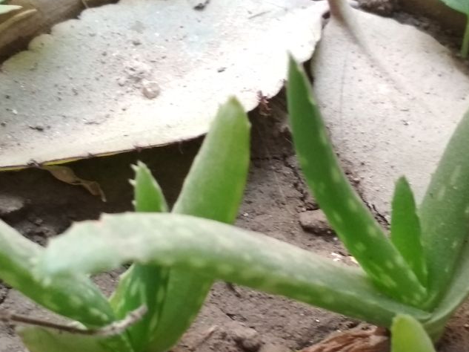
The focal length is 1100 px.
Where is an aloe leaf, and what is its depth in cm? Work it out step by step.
Pixel: (219, 261)
Opposite edges: (57, 237), (425, 314)
Apparent size = sqrt((425 - 57)**2 + (314 - 237)**2) = 376 px
Physical size ~ 7.9 cm
Distance from the camera = focal length * physical size / apparent size = 1100 * 7.9 / 376 = 23.1 cm
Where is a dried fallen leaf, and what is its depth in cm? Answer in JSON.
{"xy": [133, 75], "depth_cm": 34.7}
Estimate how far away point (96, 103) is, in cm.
33.8
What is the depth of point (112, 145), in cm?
31.7
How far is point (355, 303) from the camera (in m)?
0.263
